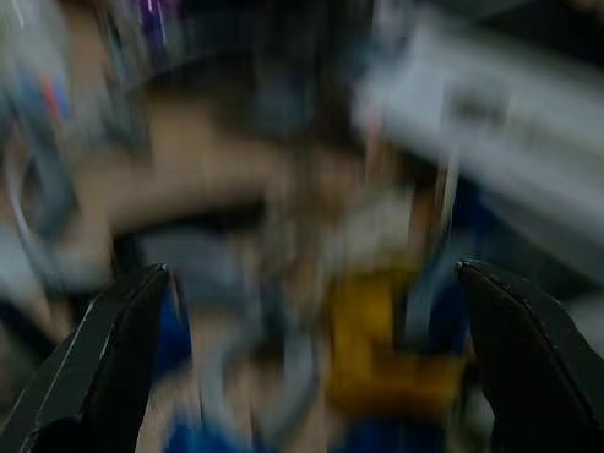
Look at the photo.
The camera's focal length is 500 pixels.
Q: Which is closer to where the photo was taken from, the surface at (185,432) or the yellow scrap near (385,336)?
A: The surface at (185,432).
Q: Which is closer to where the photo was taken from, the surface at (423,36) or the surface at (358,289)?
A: The surface at (358,289).
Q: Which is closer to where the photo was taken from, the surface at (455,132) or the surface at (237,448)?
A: The surface at (237,448).
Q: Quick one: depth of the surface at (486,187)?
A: About 7.3 in.
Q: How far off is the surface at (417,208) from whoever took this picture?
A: About 7.9 in.
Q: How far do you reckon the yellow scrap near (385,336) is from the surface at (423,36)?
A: About 5.6 in.
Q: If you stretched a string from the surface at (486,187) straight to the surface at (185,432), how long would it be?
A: About 5.2 in.
